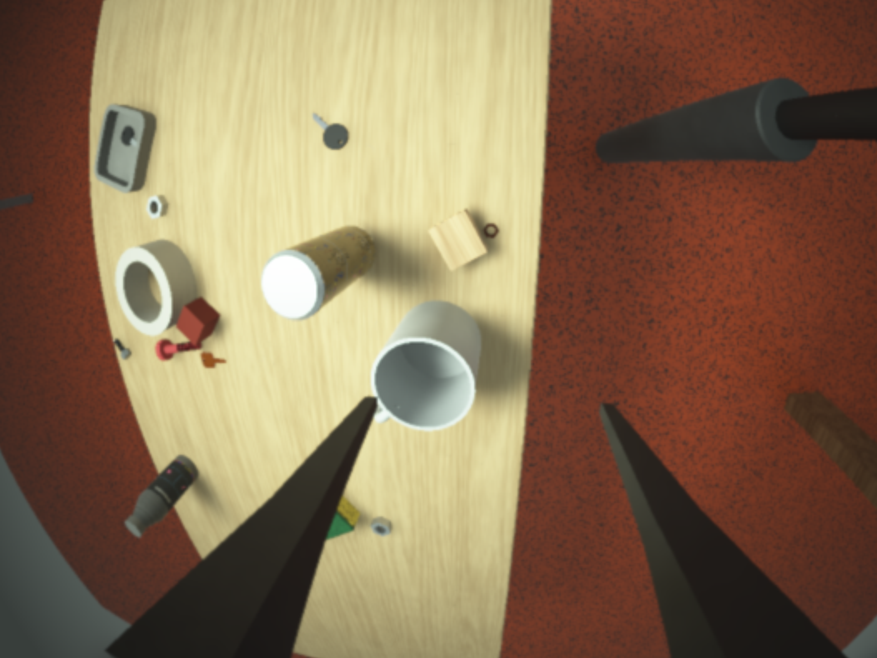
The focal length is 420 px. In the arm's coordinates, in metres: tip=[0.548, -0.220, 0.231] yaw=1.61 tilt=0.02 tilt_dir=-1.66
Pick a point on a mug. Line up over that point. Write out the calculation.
Mug: pixel (428, 370)
Going straight down, the gripper lands at: (501, 242)
Error right in the picture ≈ -0.071 m
Error up in the picture ≈ -0.137 m
Picture right, in the arm's axes = (cos(yaw), sin(yaw)) = (cos(1.61), sin(1.61)) = (-0.039, 0.999)
Picture up, in the arm's axes = (-sin(yaw), cos(yaw)) = (-0.999, -0.039)
Move = error right × picture right + error up × picture up = -0.071 × (-0.039, 0.999) + (-0.137) × (-0.999, -0.039) = (0.140, -0.066) m
Goal = tip + move = (0.548, -0.220) + (0.140, -0.066) = (0.688, -0.286) m
Length of the move = √(0.140² + (-0.066)²) = 0.155 m
Lined up before the move (within 0.02 m)? 0.155 ≥ 0.02, so no
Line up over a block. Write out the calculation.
Block: pixel (458, 239)
Going straight down, the gripper lands at: (501, 242)
Error right in the picture ≈ -0.038 m
Error up in the picture ≈ 0.005 m
Picture right, in the arm's axes = (cos(yaw), sin(yaw)) = (cos(1.61), sin(1.61)) = (-0.039, 0.999)
Picture up, in the arm's axes = (-sin(yaw), cos(yaw)) = (-0.999, -0.039)
Move = error right × picture right + error up × picture up = -0.038 × (-0.039, 0.999) + 0.005 × (-0.999, -0.039) = (-0.004, -0.038) m
Goal = tip + move = (0.548, -0.220) + (-0.004, -0.038) = (0.544, -0.258) m
Length of the move = √((-0.004)² + (-0.038)²) = 0.038 m
Lined up before the move (within 0.02 m)? 0.038 ≥ 0.02, so no
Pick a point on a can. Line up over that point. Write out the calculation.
Can: pixel (317, 272)
Going straight down, the gripper lands at: (501, 242)
Error right in the picture ≈ -0.126 m
Error up in the picture ≈ -0.001 m
Picture right, in the arm's axes = (cos(yaw), sin(yaw)) = (cos(1.61), sin(1.61)) = (-0.039, 0.999)
Picture up, in the arm's axes = (-sin(yaw), cos(yaw)) = (-0.999, -0.039)
Move = error right × picture right + error up × picture up = -0.126 × (-0.039, 0.999) + (-0.001) × (-0.999, -0.039) = (0.006, -0.126) m
Goal = tip + move = (0.548, -0.220) + (0.006, -0.126) = (0.554, -0.346) m
Length of the move = √(0.006² + (-0.126)²) = 0.126 m
Lined up before the move (within 0.02 m)? 0.126 ≥ 0.02, so no
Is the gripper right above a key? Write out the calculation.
Key: pixel (333, 134)
Going straight down, the gripper lands at: (501, 242)
Error right in the picture ≈ -0.165 m
Error up in the picture ≈ 0.105 m
Picture right, in the arm's axes = (cos(yaw), sin(yaw)) = (cos(1.61), sin(1.61)) = (-0.039, 0.999)
Picture up, in the arm's axes = (-sin(yaw), cos(yaw)) = (-0.999, -0.039)
Move = error right × picture right + error up × picture up = -0.165 × (-0.039, 0.999) + 0.105 × (-0.999, -0.039) = (-0.098, -0.169) m
Goal = tip + move = (0.548, -0.220) + (-0.098, -0.169) = (0.450, -0.389) m
Length of the move = √((-0.098)² + (-0.169)²) = 0.195 m
Lined up (within 0.02 m)? 0.195 ≥ 0.02, so no
